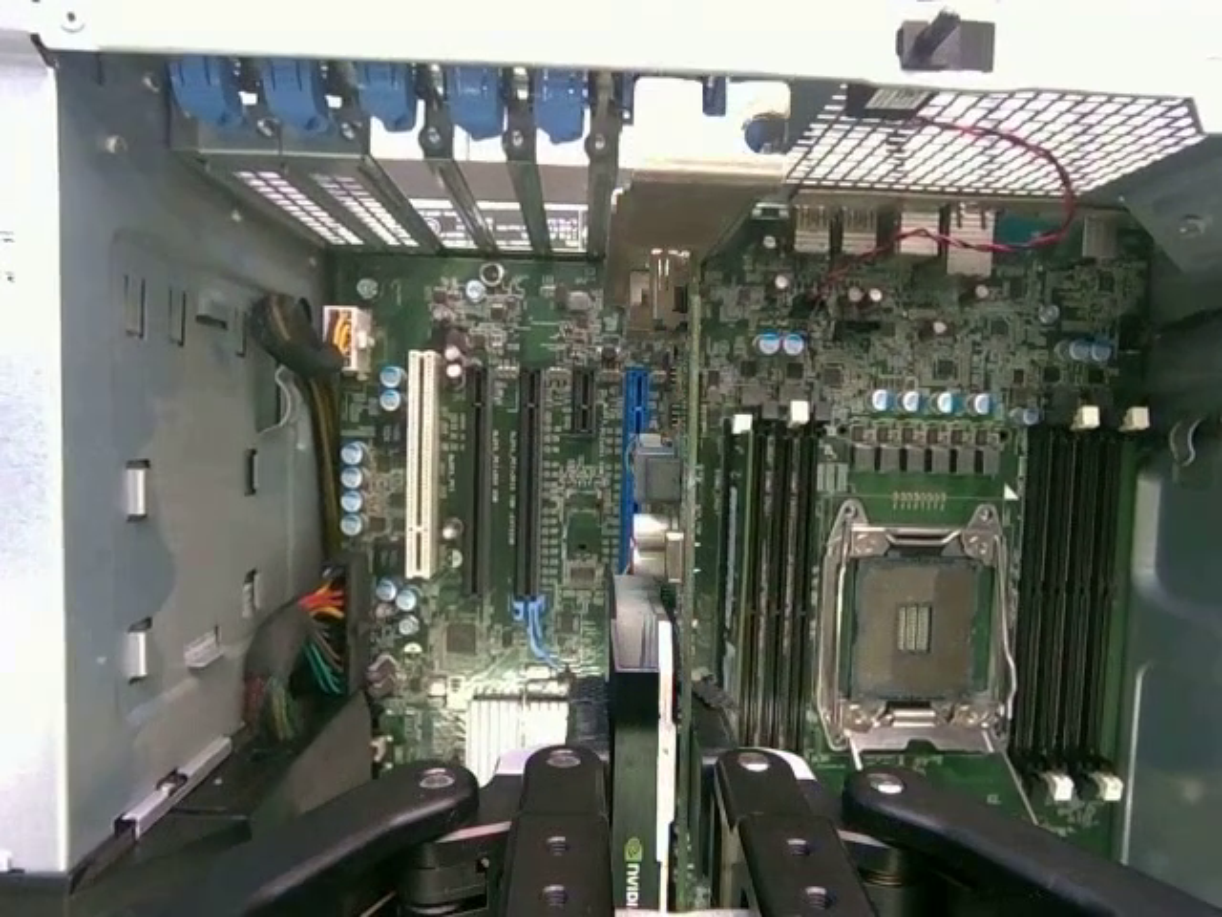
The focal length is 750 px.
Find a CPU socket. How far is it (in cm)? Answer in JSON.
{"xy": [917, 621], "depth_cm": 30.4}
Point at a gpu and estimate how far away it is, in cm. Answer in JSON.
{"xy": [644, 669], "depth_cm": 12.8}
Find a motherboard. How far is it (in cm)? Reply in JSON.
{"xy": [573, 383], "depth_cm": 29.5}
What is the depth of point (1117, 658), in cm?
30.9
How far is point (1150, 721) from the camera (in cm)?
29.7
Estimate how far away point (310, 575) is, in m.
0.284
